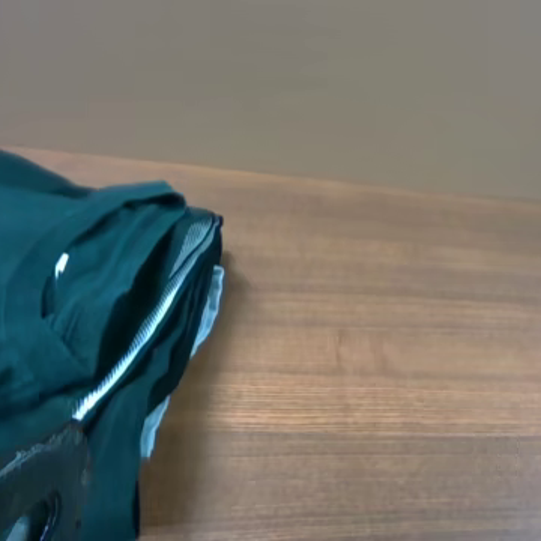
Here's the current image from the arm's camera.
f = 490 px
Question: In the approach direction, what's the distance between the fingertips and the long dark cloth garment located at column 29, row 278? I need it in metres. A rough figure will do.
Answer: 0.17

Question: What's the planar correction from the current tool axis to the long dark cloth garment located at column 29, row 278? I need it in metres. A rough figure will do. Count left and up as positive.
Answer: (+0.17, -0.05)

